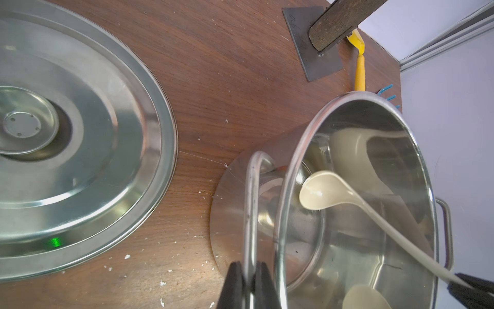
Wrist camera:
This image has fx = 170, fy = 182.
### How far sideways must you move the gripper to be aligned with the round steel lid at (81, 190) (inches)? Roughly is fine. Count right as positive.
-7

### how far ahead of the gripper tips is the round steel lid at (81, 190) along its axis
Answer in inches. Roughly is fine.
4

